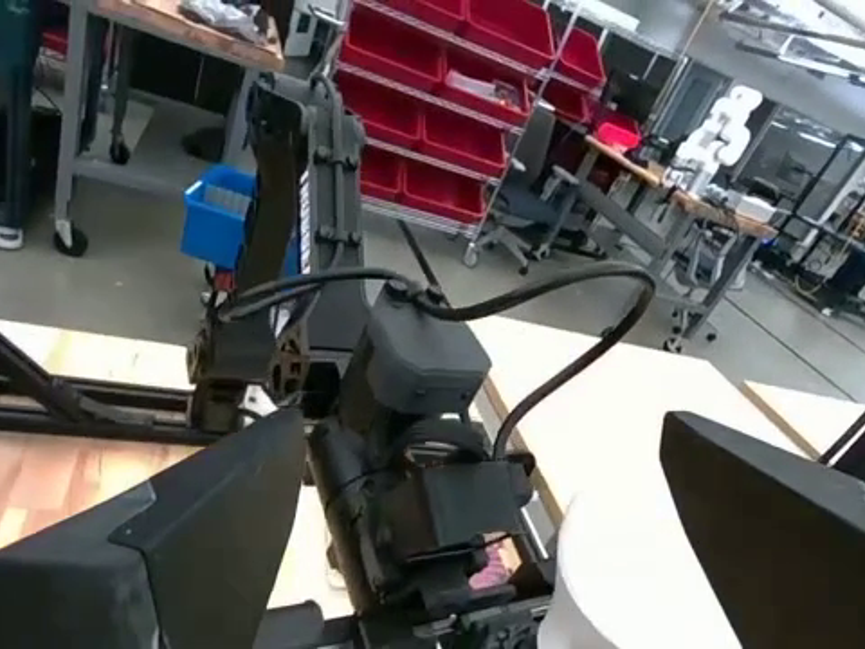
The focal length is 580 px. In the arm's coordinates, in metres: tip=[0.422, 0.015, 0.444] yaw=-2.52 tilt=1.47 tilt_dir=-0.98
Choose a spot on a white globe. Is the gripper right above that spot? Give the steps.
White globe: at (624, 581)
Where the gripper would land: below the picture
Gap right in the picture ≈ 0.059 m
Gap up in the picture ≈ 0.018 m
Picture right, in the arm's axes = (cos(yaw), sin(yaw)) = (cos(-2.52), sin(-2.52)) = (-0.813, -0.582)
Picture up, in the arm's axes = (-sin(yaw), cos(yaw)) = (0.582, -0.813)
Move = gap right × picture right + gap up × picture up = 0.059 × (-0.813, -0.582) + 0.018 × (0.582, -0.813) = (-0.037, -0.049) m
Goal = tip + move = (0.422, 0.015) + (-0.037, -0.049) = (0.385, -0.034) m
Distance to move = √((-0.037)² + (-0.049)²) = 0.061 m
Lined up (within 0.02 m)? 0.061 ≥ 0.02, so no
